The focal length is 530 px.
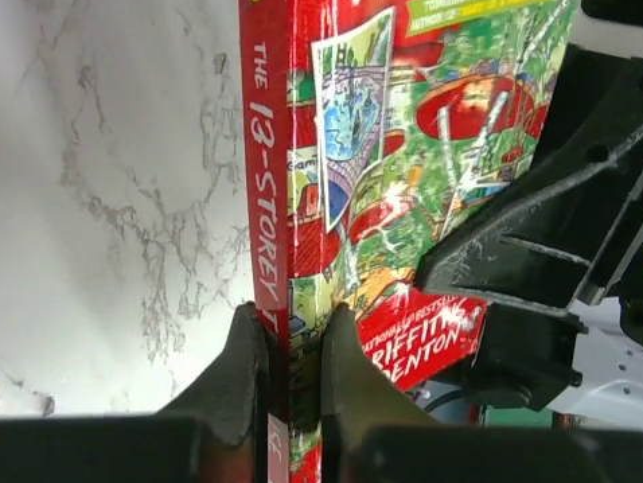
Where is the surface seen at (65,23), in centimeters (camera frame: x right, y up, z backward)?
(-9.1, 7.8, -18.5)

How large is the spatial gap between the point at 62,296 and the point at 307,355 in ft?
0.384

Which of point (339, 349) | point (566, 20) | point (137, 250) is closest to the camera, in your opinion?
point (339, 349)

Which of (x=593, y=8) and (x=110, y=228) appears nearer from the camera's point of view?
(x=110, y=228)

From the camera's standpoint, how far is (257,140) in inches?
4.09

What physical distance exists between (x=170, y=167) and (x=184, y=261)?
45mm

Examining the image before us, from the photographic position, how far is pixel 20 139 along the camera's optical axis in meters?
0.174

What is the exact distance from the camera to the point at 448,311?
20.2cm

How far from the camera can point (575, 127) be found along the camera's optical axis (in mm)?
219

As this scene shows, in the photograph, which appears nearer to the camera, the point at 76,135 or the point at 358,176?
the point at 358,176

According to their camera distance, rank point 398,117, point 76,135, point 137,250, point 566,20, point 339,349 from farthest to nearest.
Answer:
point 137,250 → point 76,135 → point 566,20 → point 398,117 → point 339,349

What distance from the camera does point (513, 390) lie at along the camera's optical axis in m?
0.406

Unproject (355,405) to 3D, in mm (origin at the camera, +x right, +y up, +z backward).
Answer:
(5, -25, -79)

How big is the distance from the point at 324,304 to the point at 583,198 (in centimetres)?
13.3

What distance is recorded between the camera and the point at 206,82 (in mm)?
252

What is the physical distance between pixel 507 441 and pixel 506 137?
158 millimetres

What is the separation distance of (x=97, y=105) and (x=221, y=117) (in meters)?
0.073

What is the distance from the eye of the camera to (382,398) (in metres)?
0.082

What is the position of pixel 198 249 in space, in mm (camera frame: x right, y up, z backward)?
(-60, -4, -257)

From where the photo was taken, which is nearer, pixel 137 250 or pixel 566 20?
pixel 566 20

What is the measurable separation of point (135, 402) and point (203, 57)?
16.2 centimetres

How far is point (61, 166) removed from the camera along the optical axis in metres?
0.188

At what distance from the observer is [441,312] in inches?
7.84
